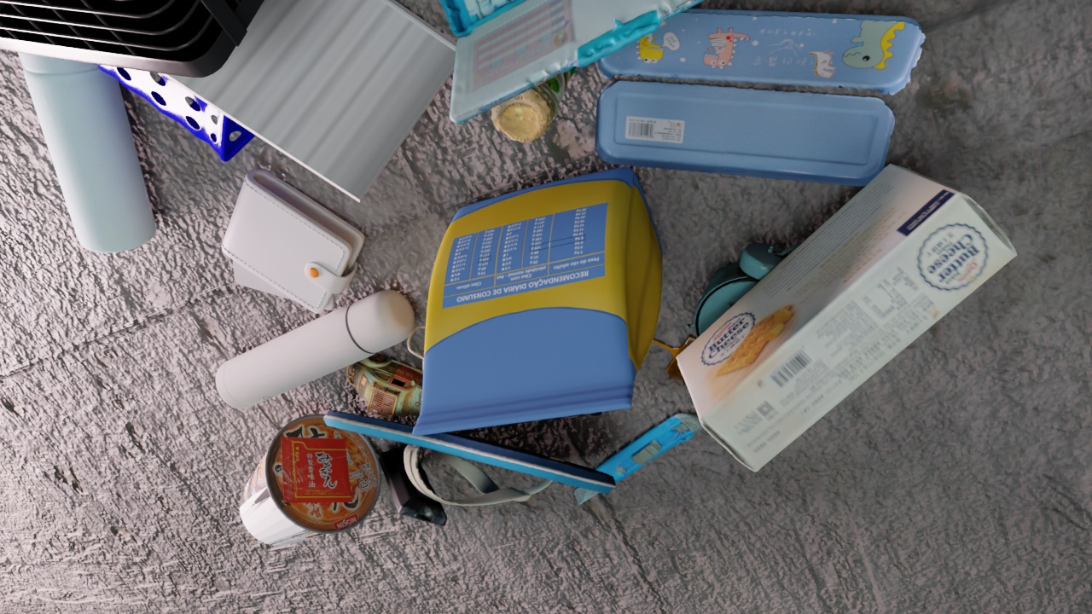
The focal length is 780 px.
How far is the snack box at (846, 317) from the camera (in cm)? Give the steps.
Edge pixels: (703, 428), (973, 199)
Physical size across the view ~ 23.7 cm
Apparent size = sqrt((973 - 703)**2 + (428 - 199)**2) = 354 px
Distance = focal length * physical size / apparent size = 780 * 23.7 / 354 = 52.2 cm
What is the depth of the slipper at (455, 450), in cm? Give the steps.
Edge pixels: (324, 415), (614, 484)
Physical size across the view ~ 28.3 cm
Apparent size = sqrt((614 - 324)**2 + (484 - 415)**2) = 298 px
Distance = focal length * physical size / apparent size = 780 * 28.3 / 298 = 74.1 cm
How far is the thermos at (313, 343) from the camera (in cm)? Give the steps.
Edge pixels: (217, 392), (411, 307)
Physical size across the view ~ 20.2 cm
Apparent size = sqrt((411 - 217)**2 + (392 - 307)**2) = 212 px
Distance = focal length * physical size / apparent size = 780 * 20.2 / 212 = 74.3 cm
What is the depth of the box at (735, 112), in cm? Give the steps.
Edge pixels: (598, 62), (909, 79)
Physical size across the view ~ 21.6 cm
Apparent size = sqrt((909 - 598)**2 + (79 - 62)**2) = 311 px
Distance = focal length * physical size / apparent size = 780 * 21.6 / 311 = 54.2 cm
